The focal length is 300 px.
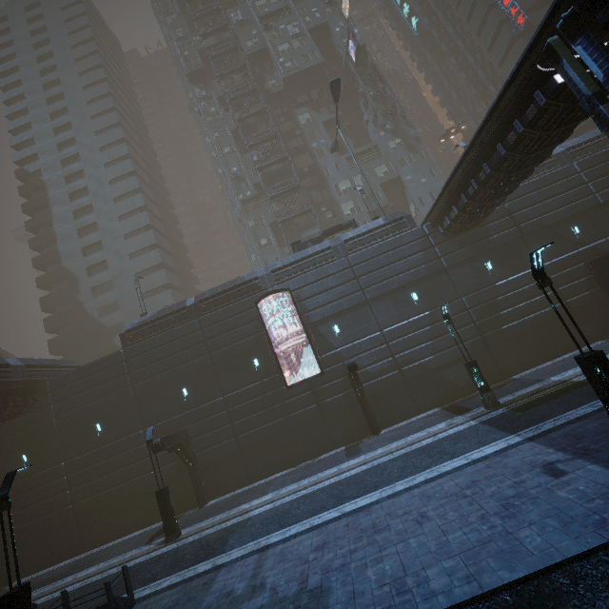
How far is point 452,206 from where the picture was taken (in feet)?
63.7

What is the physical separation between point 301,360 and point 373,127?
116 ft

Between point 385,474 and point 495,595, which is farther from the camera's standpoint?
point 385,474

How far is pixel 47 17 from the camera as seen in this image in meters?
51.0

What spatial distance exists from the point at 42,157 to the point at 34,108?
9.28m

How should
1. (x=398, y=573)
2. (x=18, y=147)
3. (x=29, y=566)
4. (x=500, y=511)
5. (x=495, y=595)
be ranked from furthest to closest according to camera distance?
(x=18, y=147), (x=29, y=566), (x=500, y=511), (x=398, y=573), (x=495, y=595)

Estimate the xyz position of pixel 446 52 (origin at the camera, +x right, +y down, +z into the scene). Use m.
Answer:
(22.03, -38.98, 47.16)

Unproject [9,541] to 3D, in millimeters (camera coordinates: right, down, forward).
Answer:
(-19767, 15935, 20438)

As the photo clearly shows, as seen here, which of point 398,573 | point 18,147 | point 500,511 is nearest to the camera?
point 398,573

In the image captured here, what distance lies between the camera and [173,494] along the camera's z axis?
20.3 meters

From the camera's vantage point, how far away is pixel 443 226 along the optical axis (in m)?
21.3

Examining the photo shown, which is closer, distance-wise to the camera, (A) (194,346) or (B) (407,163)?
(A) (194,346)

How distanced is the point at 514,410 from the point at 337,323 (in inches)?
443

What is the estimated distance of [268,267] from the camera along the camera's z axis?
23656 mm

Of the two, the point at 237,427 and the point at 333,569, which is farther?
the point at 237,427

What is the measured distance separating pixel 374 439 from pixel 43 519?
75.0 ft

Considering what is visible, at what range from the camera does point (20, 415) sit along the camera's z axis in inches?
846

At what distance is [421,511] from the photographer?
355 inches

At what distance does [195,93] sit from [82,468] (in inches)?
1916

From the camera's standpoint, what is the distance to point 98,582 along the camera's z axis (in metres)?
13.9

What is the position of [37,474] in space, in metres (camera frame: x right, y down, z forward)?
(-18.61, 11.84, 21.23)

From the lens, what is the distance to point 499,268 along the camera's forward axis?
2153cm

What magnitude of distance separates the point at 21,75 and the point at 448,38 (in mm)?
67087
